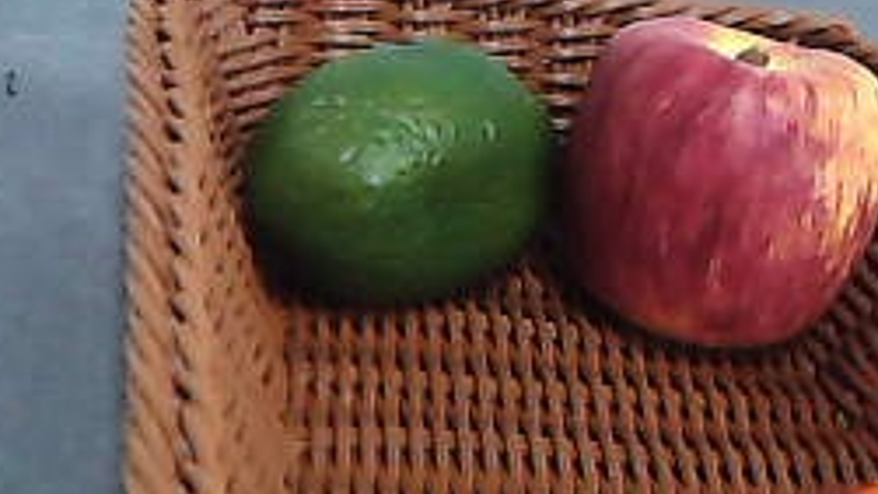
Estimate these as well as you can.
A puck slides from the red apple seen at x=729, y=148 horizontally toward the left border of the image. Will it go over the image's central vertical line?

yes

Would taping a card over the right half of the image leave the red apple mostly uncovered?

no

